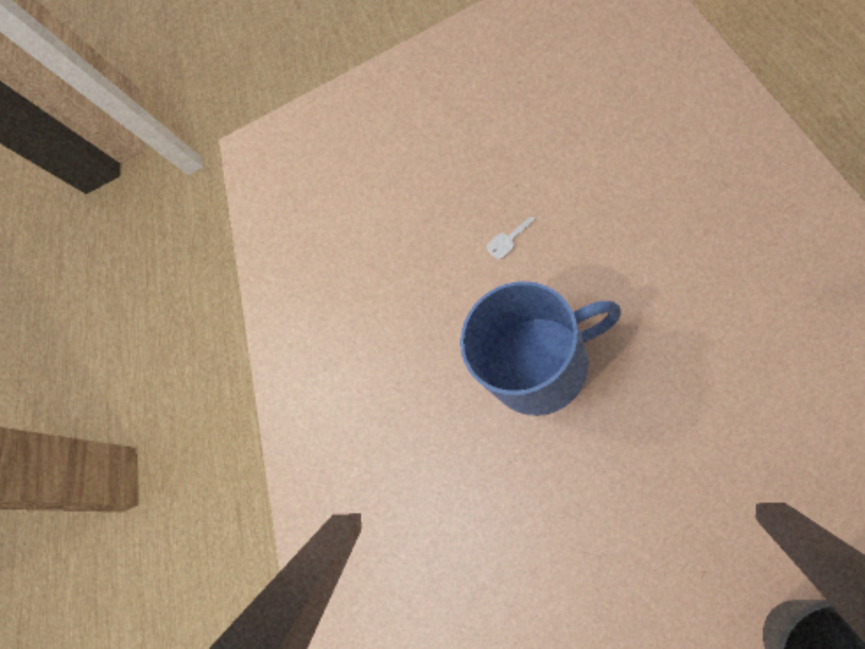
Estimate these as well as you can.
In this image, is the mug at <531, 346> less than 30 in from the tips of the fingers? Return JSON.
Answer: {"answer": true}
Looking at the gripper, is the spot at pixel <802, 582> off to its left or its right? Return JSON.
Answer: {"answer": "right"}
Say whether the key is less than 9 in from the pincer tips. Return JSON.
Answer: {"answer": false}
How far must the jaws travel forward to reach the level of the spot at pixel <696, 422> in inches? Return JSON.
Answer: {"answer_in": 10.2}
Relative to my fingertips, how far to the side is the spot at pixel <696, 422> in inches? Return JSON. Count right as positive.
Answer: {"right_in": 5.6}
